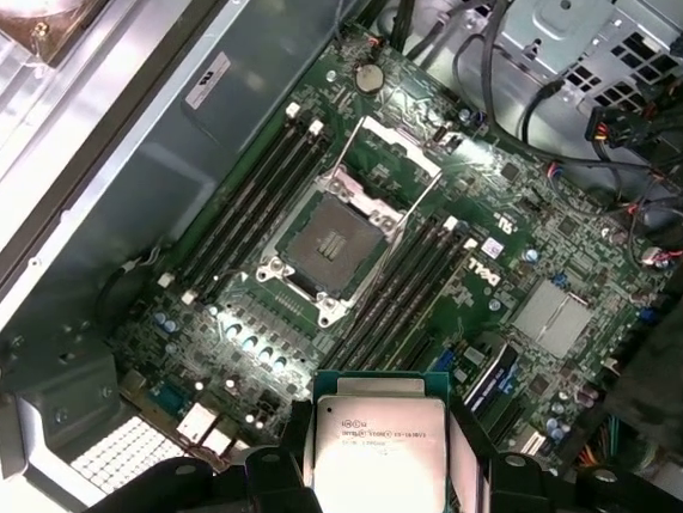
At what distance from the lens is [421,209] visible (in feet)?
1.125

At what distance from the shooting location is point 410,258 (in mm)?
339

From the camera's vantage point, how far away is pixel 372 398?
0.150 meters

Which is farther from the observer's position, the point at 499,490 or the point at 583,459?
the point at 583,459

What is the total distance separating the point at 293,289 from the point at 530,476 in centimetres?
25.0

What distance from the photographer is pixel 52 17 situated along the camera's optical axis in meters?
0.373

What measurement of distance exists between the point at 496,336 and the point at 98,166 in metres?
0.236

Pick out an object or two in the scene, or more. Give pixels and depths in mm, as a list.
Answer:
- cpu (380, 449): 147 mm

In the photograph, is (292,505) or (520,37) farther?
(520,37)

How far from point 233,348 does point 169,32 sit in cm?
21.7

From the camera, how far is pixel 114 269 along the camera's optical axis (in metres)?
0.289

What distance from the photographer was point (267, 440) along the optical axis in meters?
0.334

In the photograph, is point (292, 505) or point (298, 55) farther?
point (298, 55)

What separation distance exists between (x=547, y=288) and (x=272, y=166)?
21.5cm

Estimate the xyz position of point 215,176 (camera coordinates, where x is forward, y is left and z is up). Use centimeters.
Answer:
(33.0, 8.7, 5.5)

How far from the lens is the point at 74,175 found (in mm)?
194

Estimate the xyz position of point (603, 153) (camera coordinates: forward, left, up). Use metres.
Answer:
(0.324, -0.183, 0.072)

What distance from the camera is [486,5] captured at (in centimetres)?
33.8
